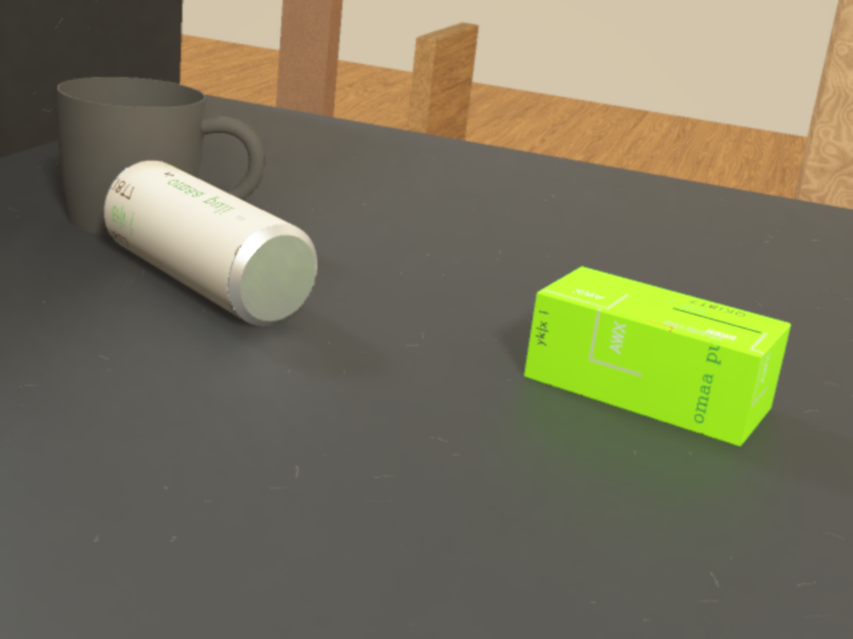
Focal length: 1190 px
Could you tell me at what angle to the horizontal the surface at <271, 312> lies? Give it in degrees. 90
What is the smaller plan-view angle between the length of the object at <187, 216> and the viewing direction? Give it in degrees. 44
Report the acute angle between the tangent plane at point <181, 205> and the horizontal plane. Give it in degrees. 39
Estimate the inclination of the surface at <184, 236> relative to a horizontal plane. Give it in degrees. 68
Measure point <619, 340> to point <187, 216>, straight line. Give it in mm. 227
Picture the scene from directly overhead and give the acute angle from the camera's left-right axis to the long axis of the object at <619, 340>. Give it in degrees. 30
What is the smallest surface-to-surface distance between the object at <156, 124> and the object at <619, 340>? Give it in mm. 222
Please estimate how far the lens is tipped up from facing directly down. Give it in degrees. 69
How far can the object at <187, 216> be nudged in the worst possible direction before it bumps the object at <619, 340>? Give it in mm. 116
